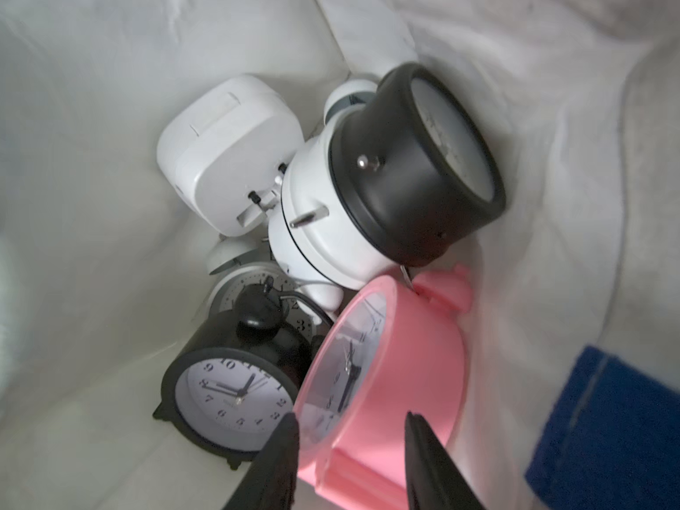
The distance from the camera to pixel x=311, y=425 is 156 mm.
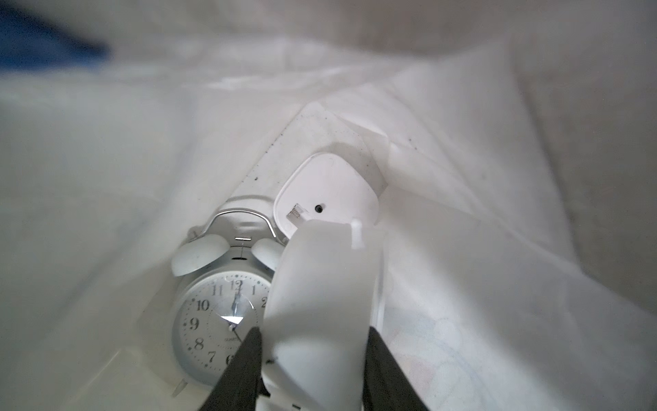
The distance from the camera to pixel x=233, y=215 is 212 mm.
